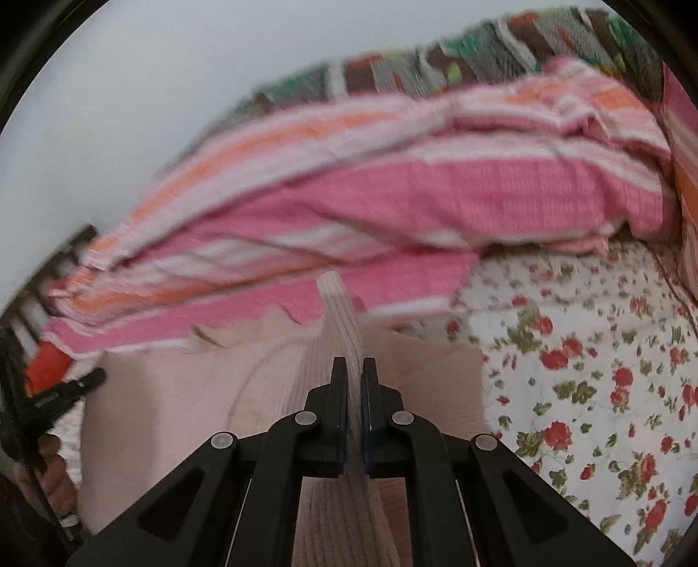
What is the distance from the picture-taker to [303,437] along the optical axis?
7.2cm

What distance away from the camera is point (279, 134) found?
0.257 metres

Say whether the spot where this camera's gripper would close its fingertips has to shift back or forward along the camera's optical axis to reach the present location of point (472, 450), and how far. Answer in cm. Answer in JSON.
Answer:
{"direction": "back", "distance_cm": 6.7}

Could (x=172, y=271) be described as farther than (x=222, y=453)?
Yes

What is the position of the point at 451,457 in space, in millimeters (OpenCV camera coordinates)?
(28, 46, 64)

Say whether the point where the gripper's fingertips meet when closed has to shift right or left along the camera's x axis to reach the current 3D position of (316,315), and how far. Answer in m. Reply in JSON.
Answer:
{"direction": "left", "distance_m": 0.039}

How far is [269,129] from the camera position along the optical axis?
26.9cm

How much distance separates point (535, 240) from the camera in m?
0.214

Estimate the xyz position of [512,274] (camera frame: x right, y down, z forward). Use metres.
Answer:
(0.161, -0.022, 0.239)

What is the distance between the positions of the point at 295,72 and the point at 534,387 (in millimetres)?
517

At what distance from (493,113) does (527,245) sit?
155 mm

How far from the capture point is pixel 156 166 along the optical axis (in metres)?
0.509

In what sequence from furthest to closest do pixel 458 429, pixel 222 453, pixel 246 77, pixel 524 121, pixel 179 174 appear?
pixel 246 77, pixel 179 174, pixel 524 121, pixel 458 429, pixel 222 453

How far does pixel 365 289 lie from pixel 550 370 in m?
0.185

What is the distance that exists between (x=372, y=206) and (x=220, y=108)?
0.444m

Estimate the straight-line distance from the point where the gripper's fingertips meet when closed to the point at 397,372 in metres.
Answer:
0.066

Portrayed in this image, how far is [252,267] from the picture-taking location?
0.304 metres

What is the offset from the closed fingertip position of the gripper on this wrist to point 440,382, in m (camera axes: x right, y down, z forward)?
(0.059, 0.023, 0.045)

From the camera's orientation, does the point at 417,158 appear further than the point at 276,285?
No

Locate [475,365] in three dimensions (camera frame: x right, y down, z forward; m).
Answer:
(0.090, 0.051, 0.180)

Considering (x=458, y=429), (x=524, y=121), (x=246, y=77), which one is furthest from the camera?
(x=246, y=77)

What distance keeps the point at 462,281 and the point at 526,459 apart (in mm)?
179

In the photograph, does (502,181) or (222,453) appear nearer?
(222,453)

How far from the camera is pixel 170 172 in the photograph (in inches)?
13.29

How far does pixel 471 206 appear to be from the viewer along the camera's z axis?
20.8 cm

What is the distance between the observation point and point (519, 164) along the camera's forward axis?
0.182 m

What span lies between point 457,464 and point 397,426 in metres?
0.022
